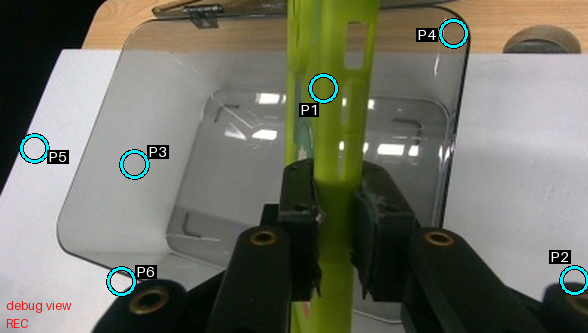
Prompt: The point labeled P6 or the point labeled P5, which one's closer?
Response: the point labeled P6

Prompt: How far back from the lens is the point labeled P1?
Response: 8.2 centimeters

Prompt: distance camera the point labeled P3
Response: 26.0 centimeters

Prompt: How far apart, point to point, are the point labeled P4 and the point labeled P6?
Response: 33.4 centimeters

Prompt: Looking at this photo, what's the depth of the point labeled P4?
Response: 16.1 centimeters

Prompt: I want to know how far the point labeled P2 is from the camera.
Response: 18.5 centimeters

